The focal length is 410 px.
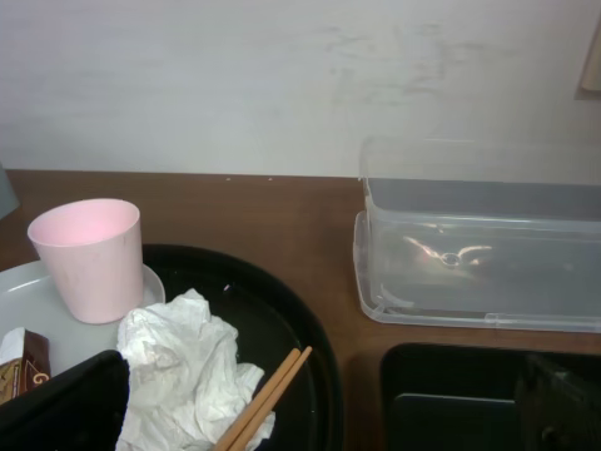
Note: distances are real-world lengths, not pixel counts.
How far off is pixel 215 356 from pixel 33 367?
0.364 feet

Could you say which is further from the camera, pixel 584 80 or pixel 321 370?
pixel 584 80

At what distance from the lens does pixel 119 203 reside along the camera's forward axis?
1.140 feet

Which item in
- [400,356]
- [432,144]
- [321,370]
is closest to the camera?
[400,356]

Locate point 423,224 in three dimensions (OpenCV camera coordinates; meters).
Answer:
(0.090, 0.000, 0.292)

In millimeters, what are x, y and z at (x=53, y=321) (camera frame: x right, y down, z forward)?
(-205, 80, 346)

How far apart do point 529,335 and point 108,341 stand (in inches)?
13.39

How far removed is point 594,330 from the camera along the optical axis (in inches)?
12.88

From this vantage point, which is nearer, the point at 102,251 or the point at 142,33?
the point at 102,251

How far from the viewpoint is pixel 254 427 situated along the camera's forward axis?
0.25m

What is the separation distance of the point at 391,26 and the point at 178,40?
0.929ft

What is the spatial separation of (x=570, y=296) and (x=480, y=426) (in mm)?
149

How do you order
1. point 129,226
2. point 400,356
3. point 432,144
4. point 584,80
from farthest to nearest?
point 584,80
point 432,144
point 129,226
point 400,356

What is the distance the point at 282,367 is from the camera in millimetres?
283

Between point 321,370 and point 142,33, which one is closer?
point 321,370

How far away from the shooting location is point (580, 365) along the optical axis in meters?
0.25

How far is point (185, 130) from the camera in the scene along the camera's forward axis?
0.61m

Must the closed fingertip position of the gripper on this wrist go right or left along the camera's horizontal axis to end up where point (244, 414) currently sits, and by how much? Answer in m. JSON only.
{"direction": "left", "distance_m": 0.039}

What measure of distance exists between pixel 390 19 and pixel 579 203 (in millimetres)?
324

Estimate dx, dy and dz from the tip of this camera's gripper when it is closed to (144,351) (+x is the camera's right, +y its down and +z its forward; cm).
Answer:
(-10.4, 4.6, 17.0)

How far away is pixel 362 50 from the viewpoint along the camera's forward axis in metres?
0.54

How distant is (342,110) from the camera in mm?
578

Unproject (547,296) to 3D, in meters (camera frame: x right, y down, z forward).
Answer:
(0.208, 0.059, 0.330)

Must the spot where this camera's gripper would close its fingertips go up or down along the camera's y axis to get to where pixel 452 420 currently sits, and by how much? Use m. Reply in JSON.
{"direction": "down", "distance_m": 0.094}

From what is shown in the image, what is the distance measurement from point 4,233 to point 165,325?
324 millimetres

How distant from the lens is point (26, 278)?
0.38 metres

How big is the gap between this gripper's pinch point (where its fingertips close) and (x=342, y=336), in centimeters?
24.7
